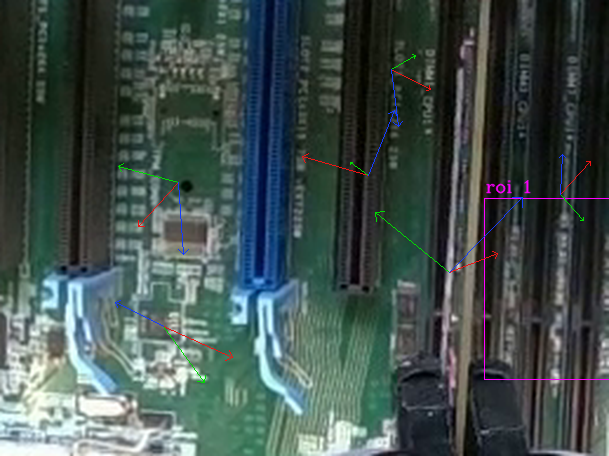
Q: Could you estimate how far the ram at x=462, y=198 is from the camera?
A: The ram at x=462, y=198 sits about 0.194 m away.
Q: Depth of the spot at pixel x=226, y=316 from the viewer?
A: About 0.211 m from the camera.
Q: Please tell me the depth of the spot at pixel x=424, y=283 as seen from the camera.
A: Depth: 0.202 m.
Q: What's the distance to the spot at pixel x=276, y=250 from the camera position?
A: That's 0.199 m.
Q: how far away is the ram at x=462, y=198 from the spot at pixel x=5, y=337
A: It's about 0.109 m.
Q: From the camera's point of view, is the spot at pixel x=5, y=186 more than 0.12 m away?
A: yes
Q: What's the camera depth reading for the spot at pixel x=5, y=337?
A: I'd estimate 0.221 m.
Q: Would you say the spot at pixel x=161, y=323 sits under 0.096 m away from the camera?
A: no
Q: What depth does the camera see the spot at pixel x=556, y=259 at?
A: Looks like 0.194 m.
